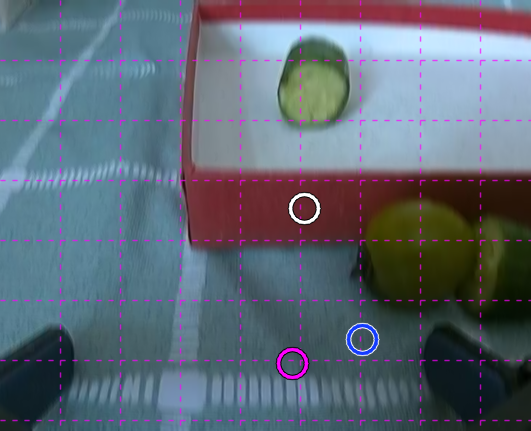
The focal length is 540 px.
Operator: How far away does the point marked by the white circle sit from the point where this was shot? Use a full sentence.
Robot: Seen from the camera, the point marked by the white circle lies at a depth of 18.1 centimeters.
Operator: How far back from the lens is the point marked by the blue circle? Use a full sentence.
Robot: The camera sees the point marked by the blue circle at a depth of 16.2 centimeters.
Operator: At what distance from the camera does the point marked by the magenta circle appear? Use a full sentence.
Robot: Measured from the camera, the point marked by the magenta circle is 15.5 centimeters away.
